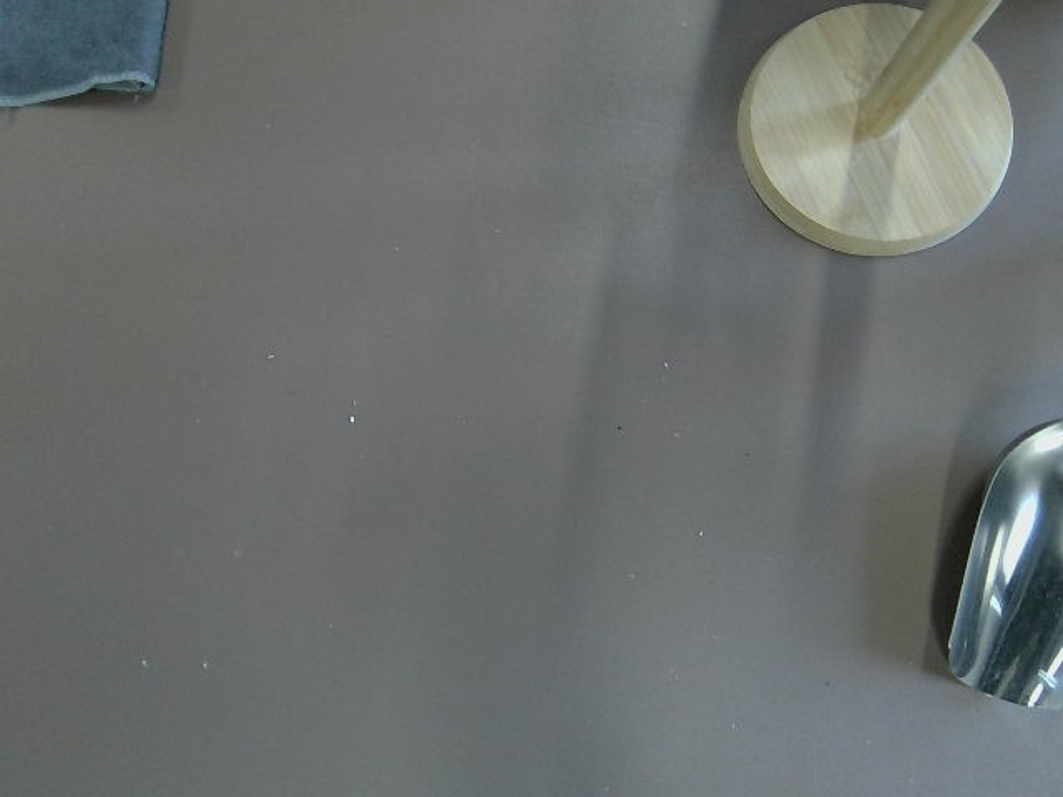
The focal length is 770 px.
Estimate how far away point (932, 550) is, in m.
0.397
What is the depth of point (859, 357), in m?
0.417
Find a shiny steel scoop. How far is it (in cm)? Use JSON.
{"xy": [1005, 643], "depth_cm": 37.3}
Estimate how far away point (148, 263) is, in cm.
45.5
